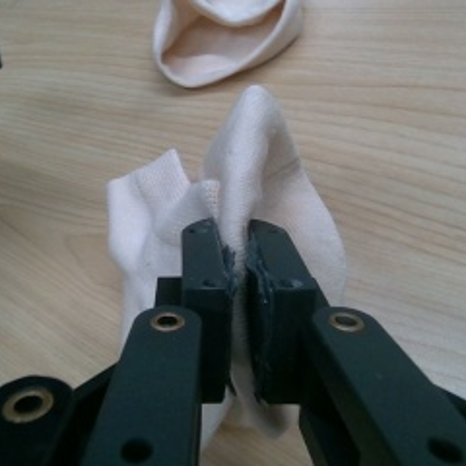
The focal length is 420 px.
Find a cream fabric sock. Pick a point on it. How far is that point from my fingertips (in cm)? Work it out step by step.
Where the fingertips would meet: at (230, 257), depth ≈ 11.2 cm
Cream fabric sock: at (216, 35), depth ≈ 23.5 cm
Ahead = object depth − fingertip depth = 23.5 − 11.2 = 12.3 cm
Right of the fingertips ≈ 0.2 cm
Down from the fingertips ≈ -11.7 cm
Straight-line distance = √(ahead² + right² + down²) = √(12.3² + 0.2² + (-11.7)²) = 17.0 cm
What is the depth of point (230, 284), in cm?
8.6
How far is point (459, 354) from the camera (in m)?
0.121
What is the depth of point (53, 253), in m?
0.193
